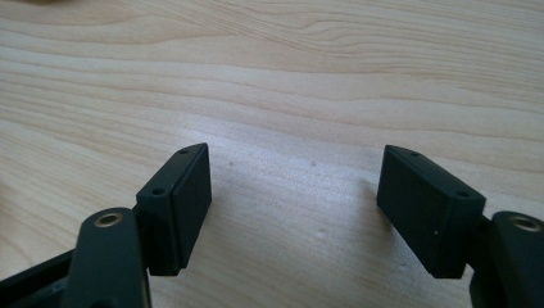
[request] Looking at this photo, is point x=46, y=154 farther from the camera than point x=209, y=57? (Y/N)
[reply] N.
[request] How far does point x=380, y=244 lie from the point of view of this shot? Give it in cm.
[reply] 9.9 centimeters.
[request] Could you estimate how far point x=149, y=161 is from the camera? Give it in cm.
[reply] 11.6 centimeters.
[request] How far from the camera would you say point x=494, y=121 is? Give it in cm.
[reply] 12.3 centimeters.
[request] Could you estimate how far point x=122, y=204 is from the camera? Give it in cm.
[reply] 10.7 centimeters.
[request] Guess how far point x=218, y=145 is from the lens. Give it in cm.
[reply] 11.9 centimeters.
